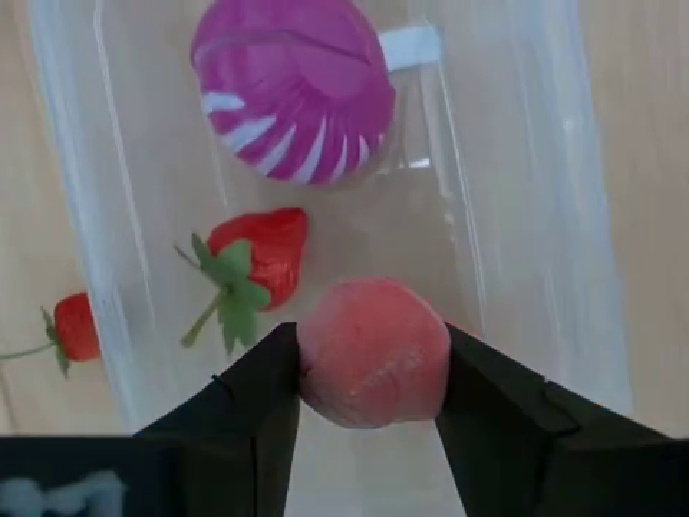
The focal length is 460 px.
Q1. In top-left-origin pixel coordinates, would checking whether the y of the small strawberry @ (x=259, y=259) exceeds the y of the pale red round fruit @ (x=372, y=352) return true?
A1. No.

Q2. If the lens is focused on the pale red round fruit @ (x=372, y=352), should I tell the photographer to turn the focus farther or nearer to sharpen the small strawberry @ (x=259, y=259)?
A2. Farther.

